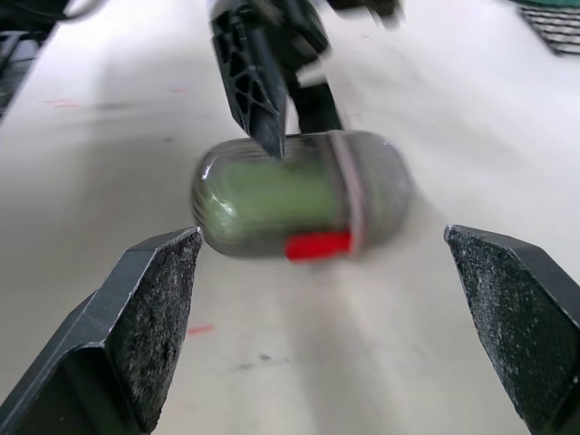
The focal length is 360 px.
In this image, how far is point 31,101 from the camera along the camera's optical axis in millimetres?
297

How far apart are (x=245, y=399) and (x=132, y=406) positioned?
8.2 centimetres

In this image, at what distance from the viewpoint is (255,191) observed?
159 millimetres

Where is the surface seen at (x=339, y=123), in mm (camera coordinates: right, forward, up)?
(31, 226, 60)

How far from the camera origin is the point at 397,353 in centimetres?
15.1

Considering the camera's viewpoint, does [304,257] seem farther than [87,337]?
Yes

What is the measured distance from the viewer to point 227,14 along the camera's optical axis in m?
0.172

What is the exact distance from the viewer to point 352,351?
152 mm

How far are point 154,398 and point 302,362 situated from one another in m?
0.089

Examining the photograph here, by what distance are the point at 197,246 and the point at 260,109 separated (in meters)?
0.090

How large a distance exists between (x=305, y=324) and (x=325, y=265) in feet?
0.119

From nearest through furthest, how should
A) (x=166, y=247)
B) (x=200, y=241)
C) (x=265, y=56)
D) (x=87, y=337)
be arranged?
(x=87, y=337), (x=166, y=247), (x=200, y=241), (x=265, y=56)

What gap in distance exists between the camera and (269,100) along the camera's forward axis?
0.516 ft

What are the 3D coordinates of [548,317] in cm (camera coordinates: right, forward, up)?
(4.6, 6.2, -1.8)

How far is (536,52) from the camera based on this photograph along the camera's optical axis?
39.4 cm

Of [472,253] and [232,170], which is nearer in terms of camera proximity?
[472,253]

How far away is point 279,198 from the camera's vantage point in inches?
6.27

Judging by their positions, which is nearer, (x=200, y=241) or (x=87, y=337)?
(x=87, y=337)

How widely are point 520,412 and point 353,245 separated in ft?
0.330

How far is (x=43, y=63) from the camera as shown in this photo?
0.349 metres

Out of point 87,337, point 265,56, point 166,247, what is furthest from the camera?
point 265,56

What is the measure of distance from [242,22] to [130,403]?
16.1 cm

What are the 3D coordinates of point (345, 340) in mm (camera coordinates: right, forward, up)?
(24, 156, -54)
